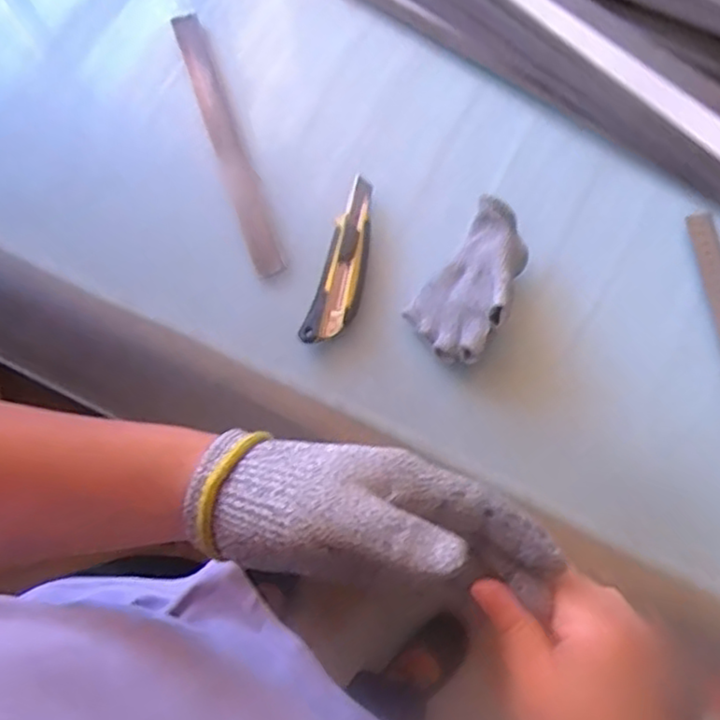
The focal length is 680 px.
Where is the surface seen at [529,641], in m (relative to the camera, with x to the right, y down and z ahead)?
(0.079, 0.131, 0.309)

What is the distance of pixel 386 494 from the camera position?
0.303 m

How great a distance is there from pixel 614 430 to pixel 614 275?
146 millimetres

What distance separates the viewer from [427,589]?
4.253 feet

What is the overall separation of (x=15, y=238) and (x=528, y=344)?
534 millimetres

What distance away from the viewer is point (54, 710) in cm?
26.2

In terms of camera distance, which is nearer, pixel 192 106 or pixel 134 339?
pixel 134 339

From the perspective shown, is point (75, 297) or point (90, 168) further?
point (90, 168)

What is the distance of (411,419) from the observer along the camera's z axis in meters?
0.635

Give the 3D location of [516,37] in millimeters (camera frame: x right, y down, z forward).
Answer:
(166, -336, 702)

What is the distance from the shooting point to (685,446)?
594 mm

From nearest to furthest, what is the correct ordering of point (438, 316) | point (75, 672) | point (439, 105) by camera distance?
point (75, 672)
point (438, 316)
point (439, 105)

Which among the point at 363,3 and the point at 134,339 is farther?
the point at 363,3

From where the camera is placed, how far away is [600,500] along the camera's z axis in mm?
603

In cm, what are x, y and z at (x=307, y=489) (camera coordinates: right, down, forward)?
(-2.1, 5.5, 29.3)

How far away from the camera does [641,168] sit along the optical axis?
2.203 feet

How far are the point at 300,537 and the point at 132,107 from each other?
1.977 feet

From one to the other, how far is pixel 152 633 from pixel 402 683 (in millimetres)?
975

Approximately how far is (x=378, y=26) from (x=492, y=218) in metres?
0.271

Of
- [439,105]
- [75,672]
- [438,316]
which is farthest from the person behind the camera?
[439,105]

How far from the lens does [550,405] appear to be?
623 millimetres

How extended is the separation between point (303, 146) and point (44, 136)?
27.3cm

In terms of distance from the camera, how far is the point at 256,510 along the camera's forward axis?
0.297 metres
